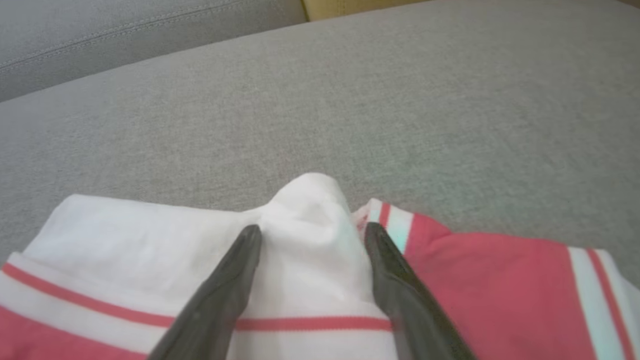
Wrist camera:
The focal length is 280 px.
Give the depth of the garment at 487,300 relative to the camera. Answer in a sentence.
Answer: The garment at 487,300 sits about 0.086 m away.
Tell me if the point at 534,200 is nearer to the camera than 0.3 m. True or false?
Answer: True
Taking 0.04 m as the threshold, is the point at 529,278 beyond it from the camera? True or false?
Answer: True
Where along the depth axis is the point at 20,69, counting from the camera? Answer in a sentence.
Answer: Its depth is about 0.329 m.
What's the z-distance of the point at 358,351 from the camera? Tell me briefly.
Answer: 0.076 m or so.
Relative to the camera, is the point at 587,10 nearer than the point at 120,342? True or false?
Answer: False
